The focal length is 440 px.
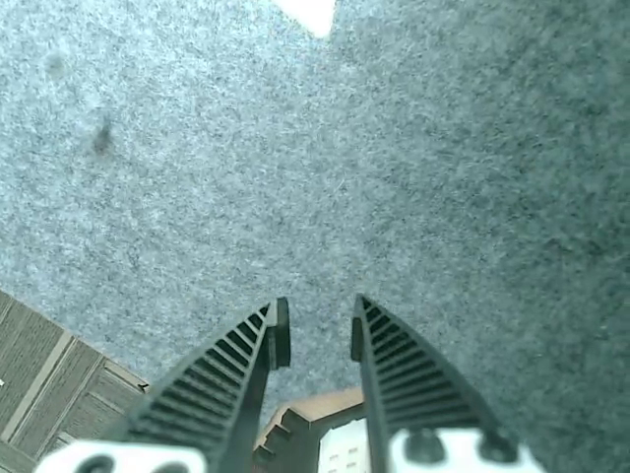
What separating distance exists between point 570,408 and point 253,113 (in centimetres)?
22.2

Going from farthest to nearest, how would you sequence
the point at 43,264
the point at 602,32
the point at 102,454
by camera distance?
the point at 43,264, the point at 602,32, the point at 102,454

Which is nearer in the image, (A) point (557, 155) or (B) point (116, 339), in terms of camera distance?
(A) point (557, 155)

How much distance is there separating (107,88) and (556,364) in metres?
0.260

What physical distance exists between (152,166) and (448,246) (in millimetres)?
150

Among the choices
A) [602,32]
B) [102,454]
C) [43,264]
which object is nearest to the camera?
[102,454]

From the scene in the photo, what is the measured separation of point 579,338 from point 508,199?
0.082m

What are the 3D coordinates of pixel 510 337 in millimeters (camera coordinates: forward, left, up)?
(226, -100, -51)

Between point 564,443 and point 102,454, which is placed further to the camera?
point 564,443

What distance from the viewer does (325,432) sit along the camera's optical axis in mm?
243

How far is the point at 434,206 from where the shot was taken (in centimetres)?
21.3

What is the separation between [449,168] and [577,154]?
5.7 cm

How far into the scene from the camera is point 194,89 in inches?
8.16

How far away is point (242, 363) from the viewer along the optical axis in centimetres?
10.9

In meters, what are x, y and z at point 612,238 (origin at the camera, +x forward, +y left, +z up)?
(0.212, -0.142, -0.001)

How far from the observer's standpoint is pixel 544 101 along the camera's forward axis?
0.652ft

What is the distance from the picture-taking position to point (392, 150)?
8.18 inches

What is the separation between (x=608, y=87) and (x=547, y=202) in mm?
55

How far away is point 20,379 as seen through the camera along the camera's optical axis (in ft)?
3.584

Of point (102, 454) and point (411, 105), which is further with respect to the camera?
point (411, 105)

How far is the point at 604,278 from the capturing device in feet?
0.711

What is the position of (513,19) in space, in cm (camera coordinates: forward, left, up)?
(19.1, -8.6, 9.3)

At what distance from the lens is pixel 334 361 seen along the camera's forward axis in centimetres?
23.5
